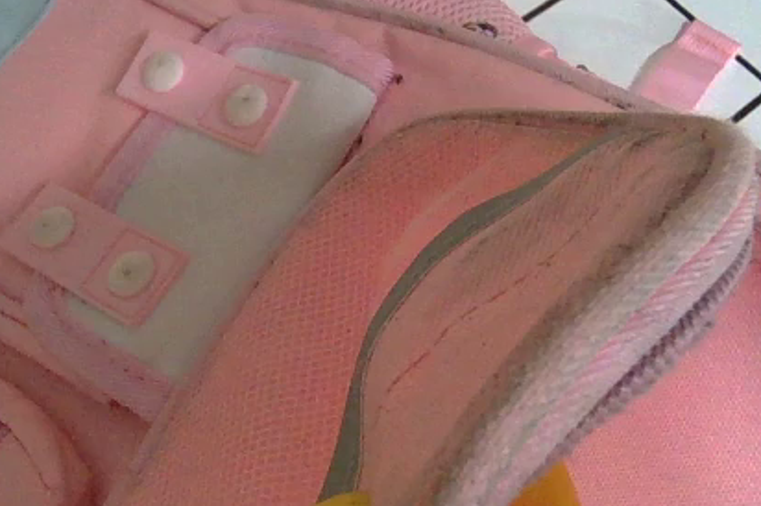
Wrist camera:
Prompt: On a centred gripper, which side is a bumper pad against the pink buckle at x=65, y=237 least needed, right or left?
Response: Right

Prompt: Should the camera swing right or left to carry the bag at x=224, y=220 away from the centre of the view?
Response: Right

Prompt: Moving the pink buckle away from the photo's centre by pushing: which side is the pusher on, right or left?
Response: Right

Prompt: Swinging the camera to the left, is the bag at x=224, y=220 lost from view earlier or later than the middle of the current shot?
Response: Later

